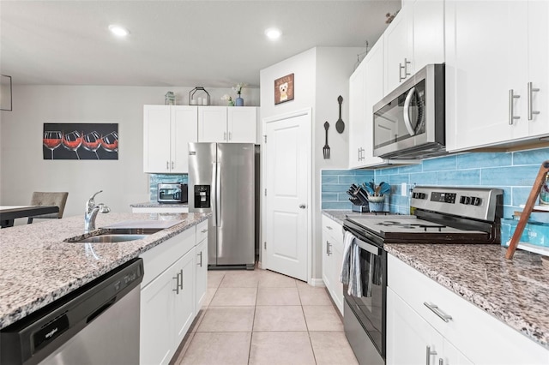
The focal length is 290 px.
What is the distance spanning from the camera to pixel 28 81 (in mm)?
4438

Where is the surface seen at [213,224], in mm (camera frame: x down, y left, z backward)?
(567, 820, -3893)

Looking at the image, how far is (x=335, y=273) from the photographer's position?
2.47 meters

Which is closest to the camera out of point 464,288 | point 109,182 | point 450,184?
point 464,288

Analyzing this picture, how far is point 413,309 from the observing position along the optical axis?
3.58ft

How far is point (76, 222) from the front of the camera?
199 centimetres

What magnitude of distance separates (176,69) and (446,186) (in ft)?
11.8

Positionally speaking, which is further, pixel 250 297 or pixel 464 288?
pixel 250 297

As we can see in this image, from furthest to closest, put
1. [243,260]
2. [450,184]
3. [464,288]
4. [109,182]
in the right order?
[109,182] → [243,260] → [450,184] → [464,288]

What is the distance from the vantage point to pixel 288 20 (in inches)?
109

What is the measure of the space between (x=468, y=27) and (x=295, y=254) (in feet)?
9.10

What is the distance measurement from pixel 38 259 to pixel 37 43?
3.37 meters

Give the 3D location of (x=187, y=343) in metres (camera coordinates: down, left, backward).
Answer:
(1.14, 0.62, -2.06)

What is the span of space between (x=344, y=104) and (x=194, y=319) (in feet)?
8.55

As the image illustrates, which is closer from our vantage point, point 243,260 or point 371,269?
point 371,269

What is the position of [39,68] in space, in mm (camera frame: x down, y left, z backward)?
(-1543, 3172, -3924)

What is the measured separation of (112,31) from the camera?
296 cm

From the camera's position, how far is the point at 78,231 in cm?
163

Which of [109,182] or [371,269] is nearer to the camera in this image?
[371,269]

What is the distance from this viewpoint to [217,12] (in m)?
2.64

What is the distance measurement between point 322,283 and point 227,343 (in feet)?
4.77

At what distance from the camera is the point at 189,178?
391 centimetres

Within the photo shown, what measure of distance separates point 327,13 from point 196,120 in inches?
92.7
